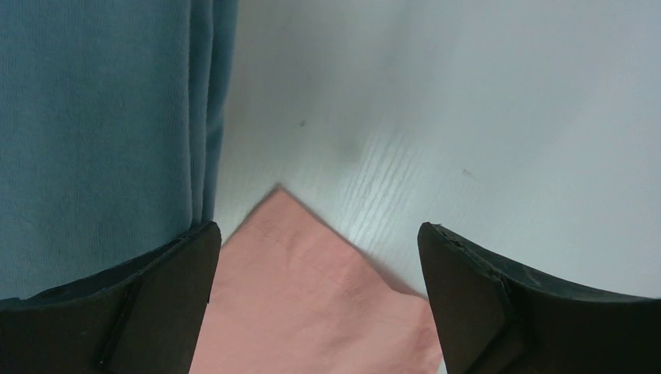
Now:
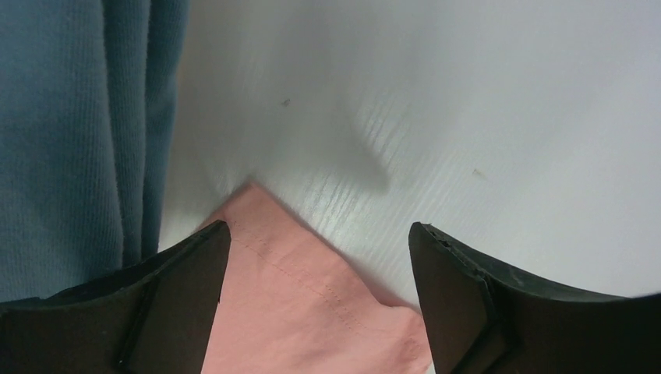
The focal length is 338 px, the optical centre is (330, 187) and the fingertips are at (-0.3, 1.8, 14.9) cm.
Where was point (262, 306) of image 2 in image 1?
[291, 296]
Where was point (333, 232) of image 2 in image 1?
[347, 228]
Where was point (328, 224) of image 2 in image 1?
[343, 221]
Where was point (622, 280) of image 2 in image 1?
[627, 279]
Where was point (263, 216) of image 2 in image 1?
[289, 216]
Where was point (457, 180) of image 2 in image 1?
[450, 179]
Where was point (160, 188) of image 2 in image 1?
[213, 189]
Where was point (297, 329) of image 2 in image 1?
[322, 318]
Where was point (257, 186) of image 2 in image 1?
[283, 191]
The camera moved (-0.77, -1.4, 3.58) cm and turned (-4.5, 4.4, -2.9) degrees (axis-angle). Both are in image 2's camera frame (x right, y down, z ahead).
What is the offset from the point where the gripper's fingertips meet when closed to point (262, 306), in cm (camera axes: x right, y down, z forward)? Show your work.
In image 1: (291, 296)
Lens distortion: small
With the camera's turn undone = (291, 296) rotated by (4.5, -4.4, 2.9) degrees = (261, 266)
Parallax in y = 266 - 306 = -40 px
Pixels from centre = 266 - 187 = 79 px
Depth = (focal length * move down - pixels from centre * move ahead) / parallax = (338 * (-1.4) - 79 * 3.58) / (-40) = (-473.2 - 282.82) / (-40) = -756.02 / (-40) = 18.9 cm
Right of the camera = (x - centre x) * depth / focal length = (262 - 330) * 18.9 / 338 = -3.8 cm
Down from the camera = (y - centre y) * depth / focal length = (306 - 187) * 18.9 / 338 = 6.7 cm
From the fingertips = (right, down, depth) - fingertips = (-3.8, 6.7, 18.9) - (-0.3, 1.8, 14.9) = (-3.5, 4.9, 4.0) cm
Between the fingers? no
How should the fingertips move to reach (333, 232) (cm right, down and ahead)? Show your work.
In image 1: (347, 228)
Lens distortion: small
With the camera's turn undone = (347, 228) rotated by (4.5, -4.4, 2.9) degrees = (320, 201)
Parallax in y = 201 - 232 = -31 px
Pixels from centre = 201 - 187 = 14 px
Depth = (focal length * move down - pixels from centre * move ahead) / parallax = (338 * (-1.4) - 14 * 3.58) / (-31) = (-473.2 - 50.12) / (-31) = -523.32 / (-31) = 16.9 cm
Right of the camera = (x - centre x) * depth / focal length = (333 - 330) * 16.9 / 338 = 0.1 cm
Down from the camera = (y - centre y) * depth / focal length = (232 - 187) * 16.9 / 338 = 2.2 cm
From the fingertips = (right, down, depth) - fingertips = (0.1, 2.2, 16.9) - (-0.3, 1.8, 14.9) = (0.4, 0.4, 2.0) cm
Between the fingers? maybe
